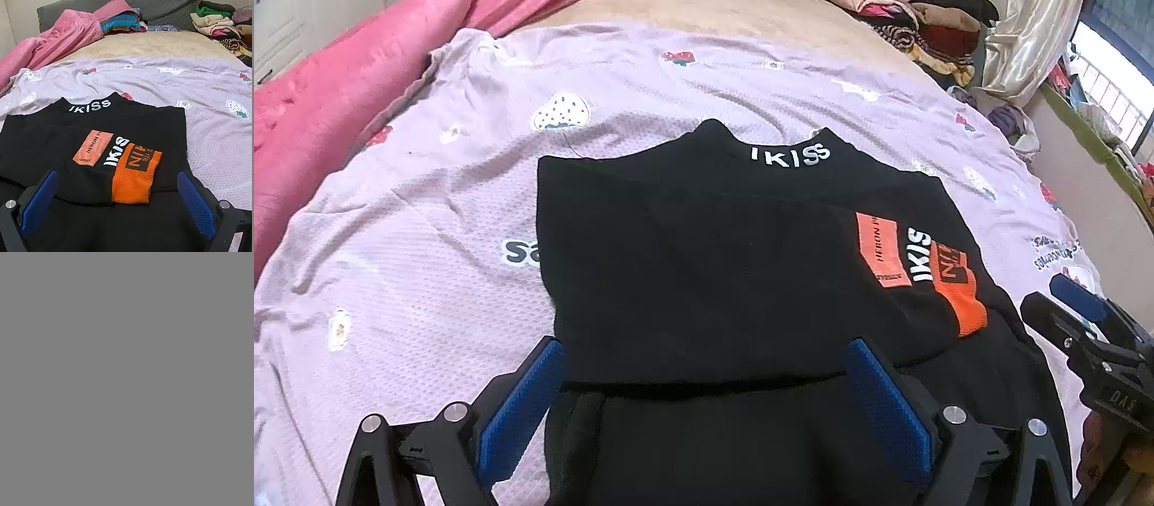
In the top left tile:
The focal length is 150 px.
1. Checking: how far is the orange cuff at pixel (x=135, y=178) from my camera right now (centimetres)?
18.9 centimetres
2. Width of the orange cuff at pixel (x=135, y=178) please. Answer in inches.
2.0 inches
